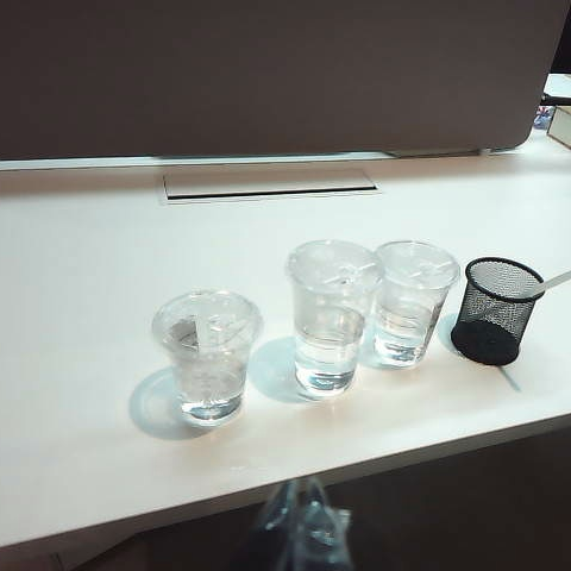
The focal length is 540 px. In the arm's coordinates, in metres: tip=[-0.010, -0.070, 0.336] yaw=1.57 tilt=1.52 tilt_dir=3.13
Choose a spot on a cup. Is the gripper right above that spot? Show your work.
Cup: at (207, 330)
Spot straight below the gripper: below the image
Offset right in the image ≈ -0.112 m
Offset up in the image ≈ 0.347 m
Image right, in the arm's axes = (cos(yaw), sin(yaw)) = (cos(1.57), sin(1.57)) = (0.001, 1.000)
Image up, in the arm's axes = (-sin(yaw), cos(yaw)) = (-1.000, 0.001)
Move = offset right × image right + offset up × image up = -0.112 × (0.001, 1.000) + 0.347 × (-1.000, 0.001) = (-0.347, -0.112) m
Target = tip + move = (-0.010, -0.070) + (-0.347, -0.112) = (-0.357, -0.182) m
Length of the move = √((-0.347)² + (-0.112)²) = 0.365 m
Lined up (within 0.02 m)? 0.365 ≥ 0.02, so no
